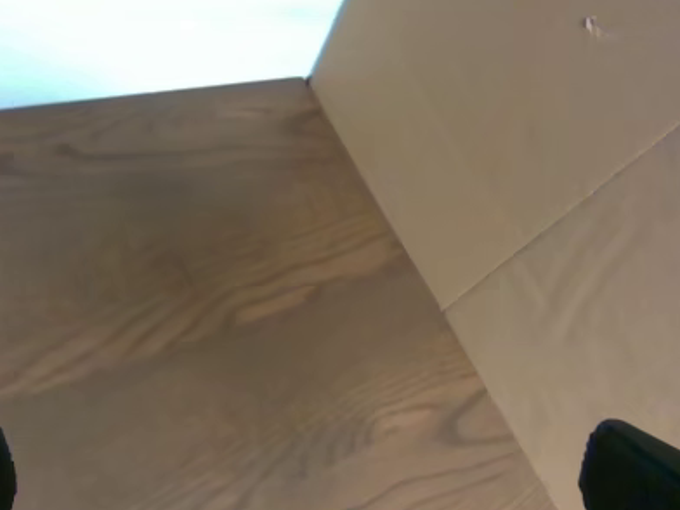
> What's the z-distance of point column 663, row 14 from the camera?
46.3 centimeters
> Pick the farther one: point column 127, row 387 or point column 259, row 236.
point column 259, row 236
> Distance of point column 550, row 75 from the lens?
55.3 centimeters
> Camera-to-point column 153, row 49 range?
69.0 centimeters
